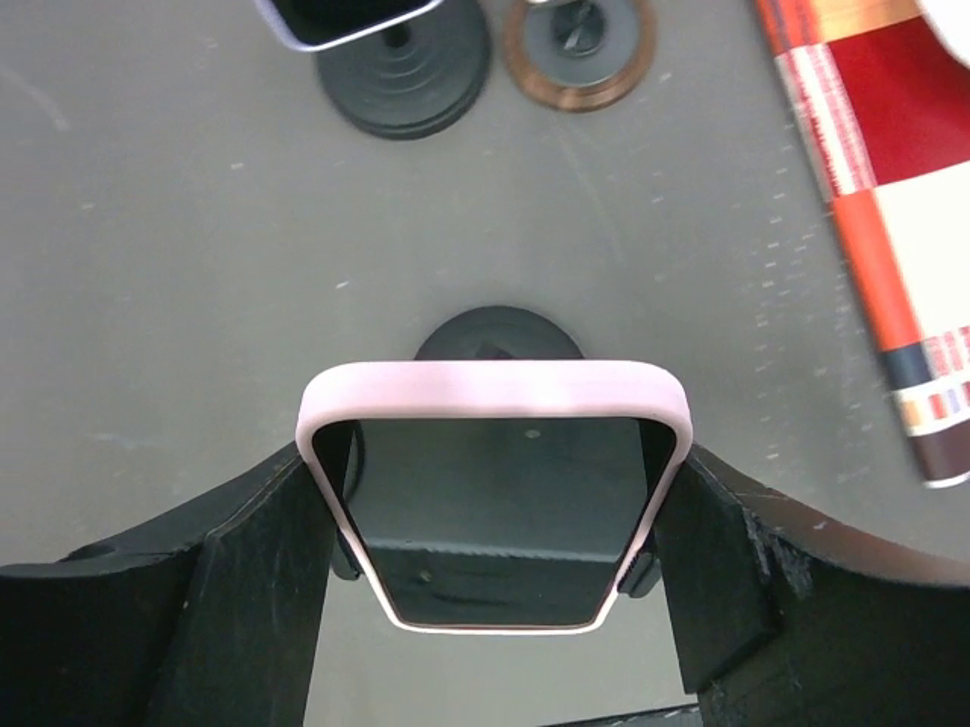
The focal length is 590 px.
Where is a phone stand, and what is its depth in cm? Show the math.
Pixel: (402, 82)
Edge pixels: (338, 109), (490, 46)
Apparent size = √((490 − 338)² + (109 − 46)²) = 165 px
Physical size ≈ 10.0 cm
Distance from the camera = focal length × physical size ÷ apparent size = 590 × 10.0 ÷ 165 = 35.8 cm
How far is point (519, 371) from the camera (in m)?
0.104
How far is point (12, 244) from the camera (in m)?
0.391
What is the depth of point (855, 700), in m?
0.064
